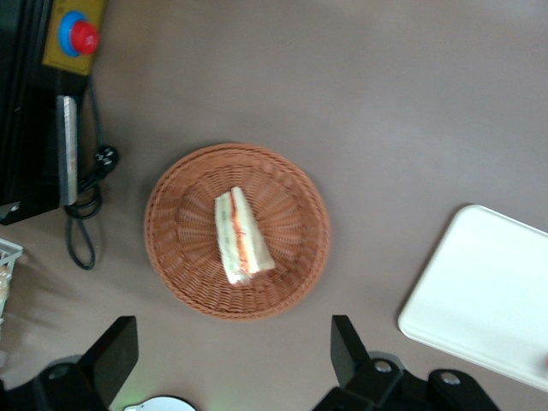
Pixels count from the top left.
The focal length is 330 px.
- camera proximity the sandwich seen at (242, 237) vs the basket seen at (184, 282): sandwich
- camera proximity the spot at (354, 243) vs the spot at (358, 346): spot at (358, 346)
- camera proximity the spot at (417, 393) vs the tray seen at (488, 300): spot at (417, 393)
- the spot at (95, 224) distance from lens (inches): 23.2
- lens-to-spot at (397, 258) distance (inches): 22.9
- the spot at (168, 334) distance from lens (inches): 25.1
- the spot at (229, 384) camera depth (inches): 25.8
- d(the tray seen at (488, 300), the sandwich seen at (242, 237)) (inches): 18.0
